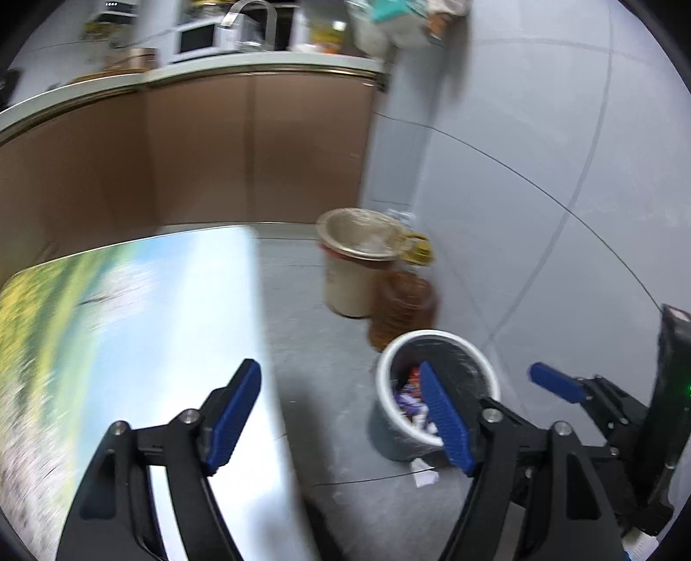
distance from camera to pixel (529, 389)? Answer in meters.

0.361

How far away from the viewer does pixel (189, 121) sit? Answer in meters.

0.757

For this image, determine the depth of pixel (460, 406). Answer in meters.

0.077

